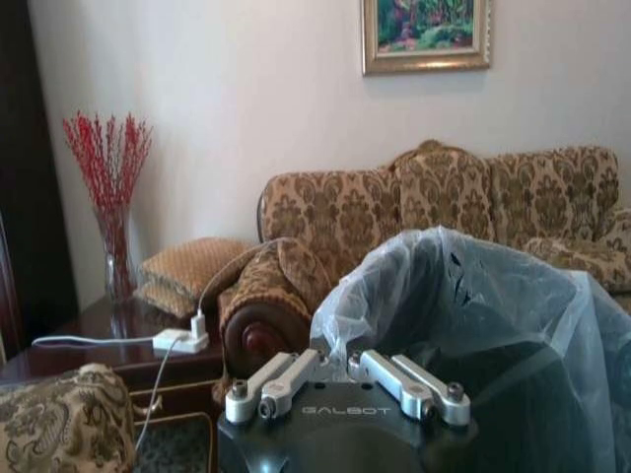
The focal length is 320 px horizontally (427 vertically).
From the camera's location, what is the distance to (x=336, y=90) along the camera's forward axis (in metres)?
1.967

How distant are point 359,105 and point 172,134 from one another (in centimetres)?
114.0

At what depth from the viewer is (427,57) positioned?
1.998 meters

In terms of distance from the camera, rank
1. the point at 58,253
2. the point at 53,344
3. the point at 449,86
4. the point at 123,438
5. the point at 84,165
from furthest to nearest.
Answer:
the point at 449,86 → the point at 58,253 → the point at 84,165 → the point at 53,344 → the point at 123,438

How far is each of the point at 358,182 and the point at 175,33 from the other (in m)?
1.231

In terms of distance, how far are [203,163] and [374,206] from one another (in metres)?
1.035

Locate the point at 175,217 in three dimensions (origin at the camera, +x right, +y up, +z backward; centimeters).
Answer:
(-87.3, 9.3, -193.9)

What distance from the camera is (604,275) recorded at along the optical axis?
1396mm

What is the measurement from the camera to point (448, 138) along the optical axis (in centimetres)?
206.7

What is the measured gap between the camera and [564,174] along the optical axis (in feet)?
5.990

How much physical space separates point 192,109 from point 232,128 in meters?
0.240

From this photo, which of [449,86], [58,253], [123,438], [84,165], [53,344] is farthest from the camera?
[449,86]

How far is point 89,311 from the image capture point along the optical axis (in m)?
1.611

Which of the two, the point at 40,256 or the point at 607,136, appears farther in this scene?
the point at 607,136

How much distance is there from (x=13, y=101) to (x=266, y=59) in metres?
1.277

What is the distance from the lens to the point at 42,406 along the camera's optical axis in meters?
0.633

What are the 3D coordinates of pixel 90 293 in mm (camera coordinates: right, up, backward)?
(-1397, -256, -1930)

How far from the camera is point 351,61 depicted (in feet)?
6.426

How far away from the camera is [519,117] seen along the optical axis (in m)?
2.096

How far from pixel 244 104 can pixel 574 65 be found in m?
2.161

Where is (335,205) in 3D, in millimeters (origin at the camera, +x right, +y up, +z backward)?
(88, 130, -1721)

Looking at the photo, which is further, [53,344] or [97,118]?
[97,118]
